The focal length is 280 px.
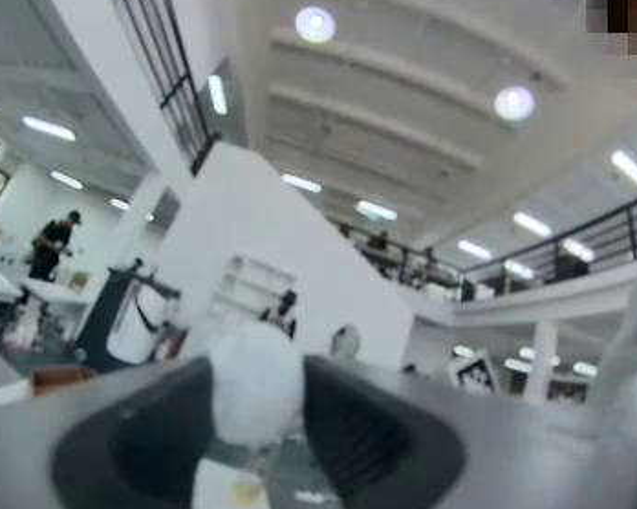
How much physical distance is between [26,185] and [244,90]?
6.177 m

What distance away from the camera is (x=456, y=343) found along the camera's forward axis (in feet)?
23.281

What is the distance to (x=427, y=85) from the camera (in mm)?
4755

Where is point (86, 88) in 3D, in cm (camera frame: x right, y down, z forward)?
(-209.6, -154.9, 169.7)

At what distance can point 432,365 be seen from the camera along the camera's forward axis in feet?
22.368

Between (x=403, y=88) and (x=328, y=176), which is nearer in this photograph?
(x=403, y=88)

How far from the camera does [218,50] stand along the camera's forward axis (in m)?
3.438

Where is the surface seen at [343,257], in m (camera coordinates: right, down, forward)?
(0.366, 0.043, 4.133)

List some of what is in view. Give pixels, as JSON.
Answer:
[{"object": "box", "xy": [61, 381]}]

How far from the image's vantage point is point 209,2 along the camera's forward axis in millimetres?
2606

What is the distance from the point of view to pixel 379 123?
585.1 centimetres

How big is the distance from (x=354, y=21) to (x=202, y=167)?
3.830 meters

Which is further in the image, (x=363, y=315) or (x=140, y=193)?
(x=363, y=315)

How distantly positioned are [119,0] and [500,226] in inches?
348.55

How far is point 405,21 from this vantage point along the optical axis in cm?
382.1

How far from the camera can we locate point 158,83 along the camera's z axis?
7.855 ft

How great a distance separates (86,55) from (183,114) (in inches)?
79.33

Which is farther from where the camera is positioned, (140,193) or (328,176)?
(328,176)
